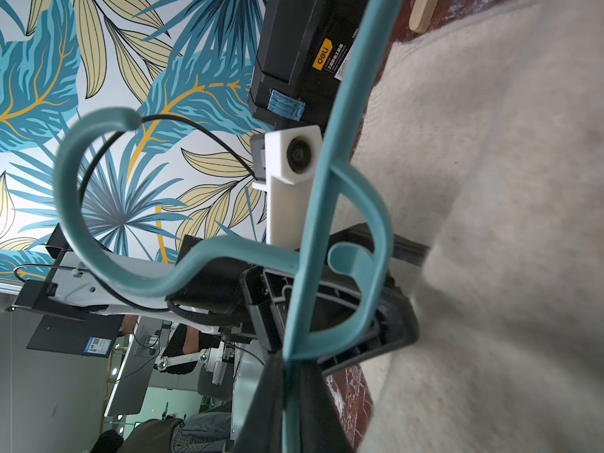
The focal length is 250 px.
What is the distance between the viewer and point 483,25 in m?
0.183

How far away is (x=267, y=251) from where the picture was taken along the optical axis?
81 mm

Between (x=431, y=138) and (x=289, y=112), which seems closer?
(x=431, y=138)

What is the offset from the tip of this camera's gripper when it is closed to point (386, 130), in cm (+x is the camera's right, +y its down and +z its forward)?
(9.5, -14.6, 18.3)

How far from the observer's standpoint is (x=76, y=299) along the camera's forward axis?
0.263 m

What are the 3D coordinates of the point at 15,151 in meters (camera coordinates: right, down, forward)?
(-0.727, -0.178, 0.605)

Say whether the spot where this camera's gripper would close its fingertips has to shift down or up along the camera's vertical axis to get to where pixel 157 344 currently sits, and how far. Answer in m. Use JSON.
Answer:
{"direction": "down", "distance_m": 0.381}

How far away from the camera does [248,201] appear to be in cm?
77.4

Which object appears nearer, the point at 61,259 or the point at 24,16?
the point at 61,259

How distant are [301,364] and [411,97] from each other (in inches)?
9.80

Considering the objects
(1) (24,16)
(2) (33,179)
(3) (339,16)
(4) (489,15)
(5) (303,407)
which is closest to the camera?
(5) (303,407)

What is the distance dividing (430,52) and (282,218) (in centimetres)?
20.1

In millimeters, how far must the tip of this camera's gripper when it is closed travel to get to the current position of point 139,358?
1099

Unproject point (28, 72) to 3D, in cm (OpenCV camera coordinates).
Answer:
(-64.6, -33.9, 56.2)

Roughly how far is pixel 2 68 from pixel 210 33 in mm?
483

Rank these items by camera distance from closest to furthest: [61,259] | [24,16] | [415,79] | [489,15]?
[489,15]
[415,79]
[61,259]
[24,16]

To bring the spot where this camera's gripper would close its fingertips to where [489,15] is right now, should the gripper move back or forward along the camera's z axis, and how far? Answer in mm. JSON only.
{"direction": "forward", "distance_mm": 85}

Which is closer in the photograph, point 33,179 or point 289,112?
point 289,112

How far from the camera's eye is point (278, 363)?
87mm

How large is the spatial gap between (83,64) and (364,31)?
815mm

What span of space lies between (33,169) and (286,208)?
83.7cm

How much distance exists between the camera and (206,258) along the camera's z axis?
0.085 m

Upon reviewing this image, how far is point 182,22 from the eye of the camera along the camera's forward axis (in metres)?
0.600

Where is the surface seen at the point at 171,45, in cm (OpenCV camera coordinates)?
(-32.4, -41.9, 61.0)

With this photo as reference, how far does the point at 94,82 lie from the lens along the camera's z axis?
597 millimetres

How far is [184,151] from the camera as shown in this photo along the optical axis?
0.692 m

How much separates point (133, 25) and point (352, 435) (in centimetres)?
85.0
